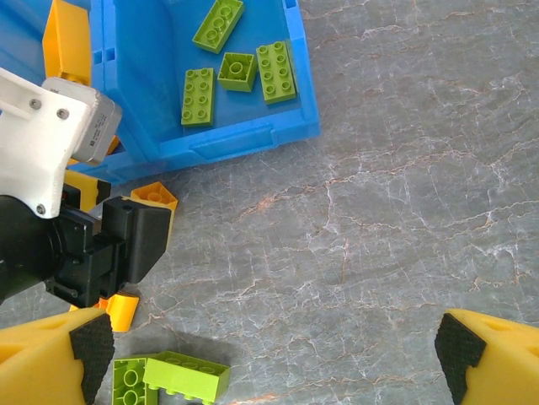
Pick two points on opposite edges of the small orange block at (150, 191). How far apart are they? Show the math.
Actual span ≈ 3.8 cm
Endpoints: (137, 188), (176, 199)
Span in pixels = √((176 − 137)² + (199 − 188)²) = 41 px
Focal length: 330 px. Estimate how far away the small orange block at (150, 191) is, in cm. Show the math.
Depth = focal length × actual span / span in pixels = 330 × 3.8 / 41 = 30.6 cm
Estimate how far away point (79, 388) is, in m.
0.079
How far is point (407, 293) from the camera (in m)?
0.277
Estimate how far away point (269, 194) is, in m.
0.319
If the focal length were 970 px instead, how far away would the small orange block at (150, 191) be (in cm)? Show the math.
Depth = focal length × actual span / span in pixels = 970 × 3.8 / 41 = 89.9 cm
